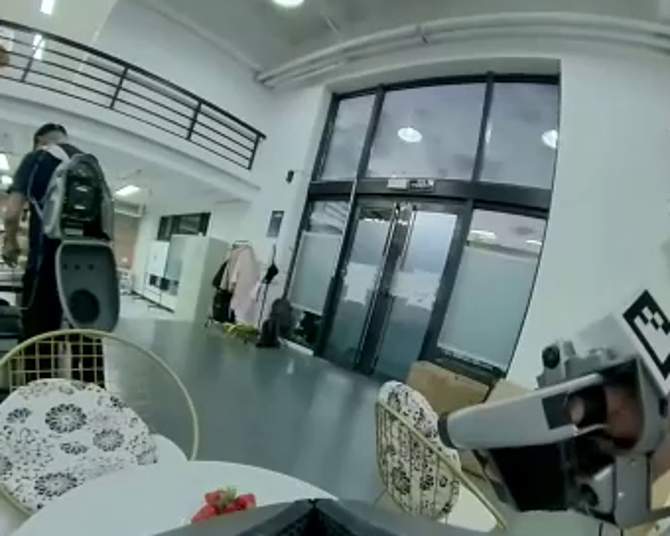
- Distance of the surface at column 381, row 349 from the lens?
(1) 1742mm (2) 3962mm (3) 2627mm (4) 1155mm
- 2
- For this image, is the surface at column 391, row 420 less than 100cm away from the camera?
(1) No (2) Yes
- 2
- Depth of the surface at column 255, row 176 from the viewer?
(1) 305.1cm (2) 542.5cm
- 2
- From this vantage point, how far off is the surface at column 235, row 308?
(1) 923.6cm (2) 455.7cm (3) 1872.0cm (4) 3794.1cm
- 2
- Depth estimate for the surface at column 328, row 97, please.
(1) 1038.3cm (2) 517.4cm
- 2
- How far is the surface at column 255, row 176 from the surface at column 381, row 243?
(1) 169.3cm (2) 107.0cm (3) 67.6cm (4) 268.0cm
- 4
